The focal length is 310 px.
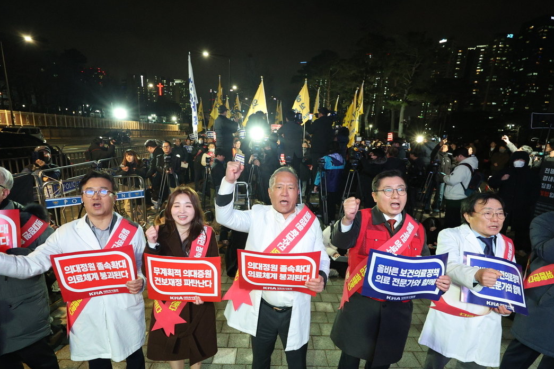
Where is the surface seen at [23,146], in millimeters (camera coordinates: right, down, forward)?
(-8782, -1301, 10690)

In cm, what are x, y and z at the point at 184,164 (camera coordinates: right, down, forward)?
(-341, -70, 1144)

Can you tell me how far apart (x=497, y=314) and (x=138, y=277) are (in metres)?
3.36

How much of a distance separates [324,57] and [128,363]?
46226 mm

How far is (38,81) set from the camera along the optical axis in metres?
40.7

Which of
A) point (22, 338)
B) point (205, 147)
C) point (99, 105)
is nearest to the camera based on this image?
point (22, 338)

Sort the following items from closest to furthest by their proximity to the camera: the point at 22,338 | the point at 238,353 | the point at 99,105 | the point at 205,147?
the point at 22,338, the point at 238,353, the point at 205,147, the point at 99,105

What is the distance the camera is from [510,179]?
6.89 meters

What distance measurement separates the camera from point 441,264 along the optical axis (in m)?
2.60

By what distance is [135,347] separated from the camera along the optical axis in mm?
2862

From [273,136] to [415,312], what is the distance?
5614mm

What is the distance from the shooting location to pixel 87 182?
275 centimetres

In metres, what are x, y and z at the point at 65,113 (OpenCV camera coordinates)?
(-35.12, -11.77, 51.78)

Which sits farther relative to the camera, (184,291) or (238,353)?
(238,353)

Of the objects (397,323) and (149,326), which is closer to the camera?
(397,323)

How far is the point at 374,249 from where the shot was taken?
2.62m

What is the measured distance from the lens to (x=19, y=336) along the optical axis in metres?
2.68

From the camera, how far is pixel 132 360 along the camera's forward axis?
293 centimetres

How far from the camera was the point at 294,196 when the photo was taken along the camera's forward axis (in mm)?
2874

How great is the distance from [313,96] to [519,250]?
49.7 meters

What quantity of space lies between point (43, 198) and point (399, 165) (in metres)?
7.37

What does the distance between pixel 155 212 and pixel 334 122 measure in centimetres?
611

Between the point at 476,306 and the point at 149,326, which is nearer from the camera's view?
the point at 476,306
